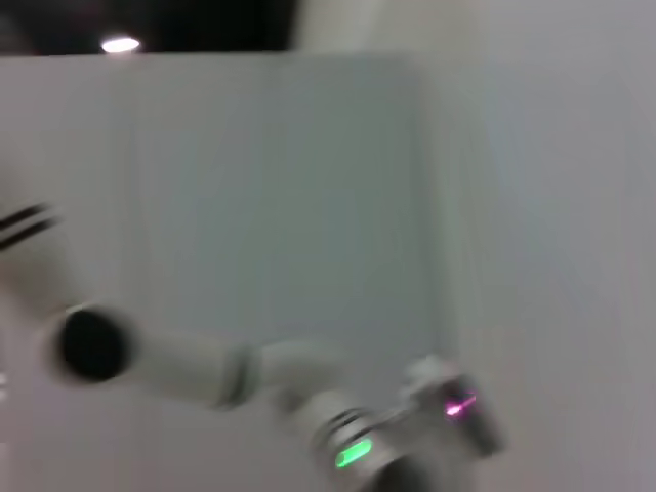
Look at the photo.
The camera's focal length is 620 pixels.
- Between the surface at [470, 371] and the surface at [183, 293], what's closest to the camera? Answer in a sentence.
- When the surface at [470, 371] and the surface at [183, 293] are compared by distance to the camera, the closer is the surface at [470, 371].
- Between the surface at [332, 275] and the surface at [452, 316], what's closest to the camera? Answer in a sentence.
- When the surface at [332, 275] and the surface at [452, 316] are compared by distance to the camera, the closer is the surface at [452, 316].
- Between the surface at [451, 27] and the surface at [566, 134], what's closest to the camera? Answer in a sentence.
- When the surface at [451, 27] and the surface at [566, 134] are compared by distance to the camera, the closer is the surface at [566, 134].
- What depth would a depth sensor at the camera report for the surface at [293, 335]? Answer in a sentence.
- The camera sees the surface at [293, 335] at a depth of 1.46 m.
